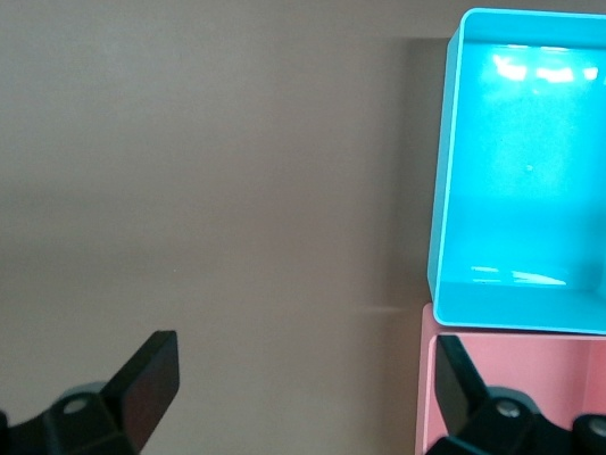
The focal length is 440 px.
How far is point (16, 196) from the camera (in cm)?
55.5
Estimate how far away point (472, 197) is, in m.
0.539
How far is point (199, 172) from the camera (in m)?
0.543
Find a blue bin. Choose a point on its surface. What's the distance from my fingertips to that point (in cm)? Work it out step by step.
Where the fingertips would meet: pixel (310, 344), depth ≈ 16.4 cm
Blue bin: pixel (570, 124), depth ≈ 52.2 cm
Forward = object depth - fingertip depth = 52.2 - 16.4 = 35.8 cm
Right of the fingertips ≈ 28.6 cm
Down from the fingertips ≈ -13.0 cm
Straight-line distance = √(forward² + right² + down²) = √(35.8² + 28.6² + (-13.0)²) = 47.6 cm
